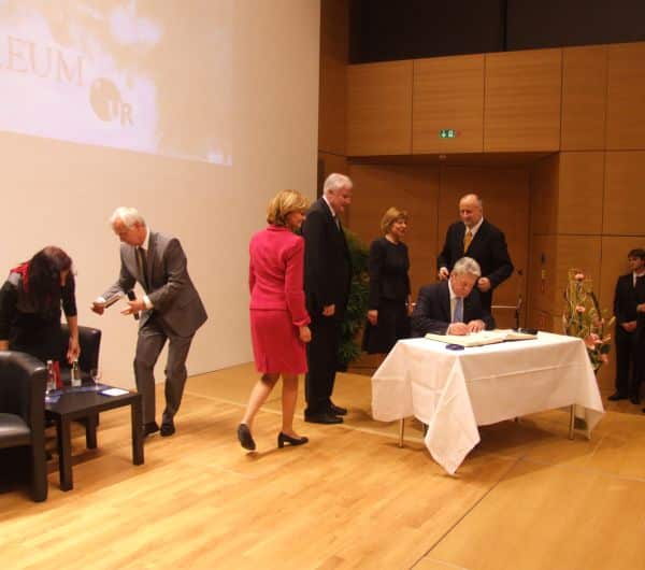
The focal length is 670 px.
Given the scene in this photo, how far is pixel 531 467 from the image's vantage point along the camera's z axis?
3.63 m

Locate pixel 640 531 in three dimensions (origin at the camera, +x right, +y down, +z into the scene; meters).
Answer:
(1.37, 1.06, 2.88)

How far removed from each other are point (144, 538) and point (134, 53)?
3.76 metres

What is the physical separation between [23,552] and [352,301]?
4.22m

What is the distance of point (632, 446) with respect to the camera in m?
4.07

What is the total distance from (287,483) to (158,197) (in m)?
2.93

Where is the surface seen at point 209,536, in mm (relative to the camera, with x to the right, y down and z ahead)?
(-464, 1027, 2736)

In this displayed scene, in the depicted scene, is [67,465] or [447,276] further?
[447,276]

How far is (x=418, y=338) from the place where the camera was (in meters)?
4.04

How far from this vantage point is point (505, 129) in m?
7.05

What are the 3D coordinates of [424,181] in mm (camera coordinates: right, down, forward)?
(1231, -1257, 8102)

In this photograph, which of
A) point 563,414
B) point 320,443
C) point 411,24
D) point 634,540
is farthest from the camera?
point 411,24

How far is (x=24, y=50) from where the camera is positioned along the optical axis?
4.30 m

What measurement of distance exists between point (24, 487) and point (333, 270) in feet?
6.83

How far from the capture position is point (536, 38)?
7.44 meters

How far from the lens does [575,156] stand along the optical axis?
6.78 m

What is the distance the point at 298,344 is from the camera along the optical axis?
144 inches

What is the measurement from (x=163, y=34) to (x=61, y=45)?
1026 millimetres

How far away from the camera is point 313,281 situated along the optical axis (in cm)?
407

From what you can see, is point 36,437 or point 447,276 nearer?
point 36,437

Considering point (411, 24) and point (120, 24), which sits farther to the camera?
point (411, 24)

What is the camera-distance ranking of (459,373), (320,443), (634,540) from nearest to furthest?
(634,540)
(459,373)
(320,443)

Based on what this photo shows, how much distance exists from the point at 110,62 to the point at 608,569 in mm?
4477
